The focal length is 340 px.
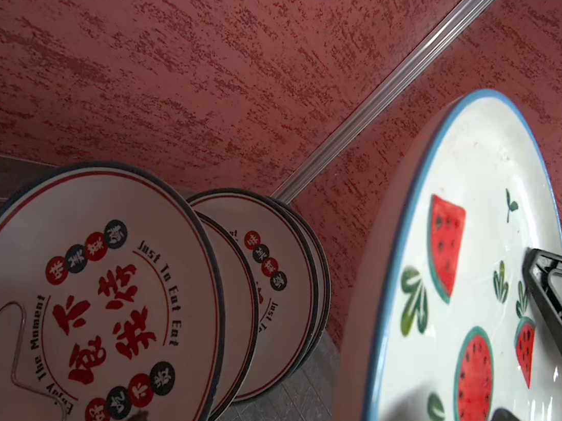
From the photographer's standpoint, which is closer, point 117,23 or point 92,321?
point 92,321

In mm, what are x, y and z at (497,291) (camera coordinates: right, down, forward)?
(96, 34, 142)

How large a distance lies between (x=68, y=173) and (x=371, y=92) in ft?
2.192

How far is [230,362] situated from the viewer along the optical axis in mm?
267

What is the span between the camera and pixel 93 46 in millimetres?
411

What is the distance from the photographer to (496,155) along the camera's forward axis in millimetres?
134

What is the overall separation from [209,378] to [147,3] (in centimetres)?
37.5

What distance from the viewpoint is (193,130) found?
1.899 feet

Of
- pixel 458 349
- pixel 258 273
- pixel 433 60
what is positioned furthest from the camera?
pixel 433 60

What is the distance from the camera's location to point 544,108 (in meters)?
0.627

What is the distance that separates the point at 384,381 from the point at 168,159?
57.5cm

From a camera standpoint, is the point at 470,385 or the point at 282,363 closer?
the point at 470,385

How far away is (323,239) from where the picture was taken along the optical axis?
831 mm

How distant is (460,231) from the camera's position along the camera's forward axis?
0.116m

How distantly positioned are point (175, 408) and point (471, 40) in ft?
2.695

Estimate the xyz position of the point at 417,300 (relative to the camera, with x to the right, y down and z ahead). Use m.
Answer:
(0.038, 0.023, 0.090)

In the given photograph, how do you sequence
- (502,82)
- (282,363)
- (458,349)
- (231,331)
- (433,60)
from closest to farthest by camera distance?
(458,349) < (231,331) < (282,363) < (502,82) < (433,60)

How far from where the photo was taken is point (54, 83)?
422mm

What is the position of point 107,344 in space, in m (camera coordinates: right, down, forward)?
(-0.110, 0.082, 0.233)

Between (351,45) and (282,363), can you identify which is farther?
(351,45)

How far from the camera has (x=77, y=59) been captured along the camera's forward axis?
0.415m

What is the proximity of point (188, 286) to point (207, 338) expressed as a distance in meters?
0.034

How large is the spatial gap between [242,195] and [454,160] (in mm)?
267
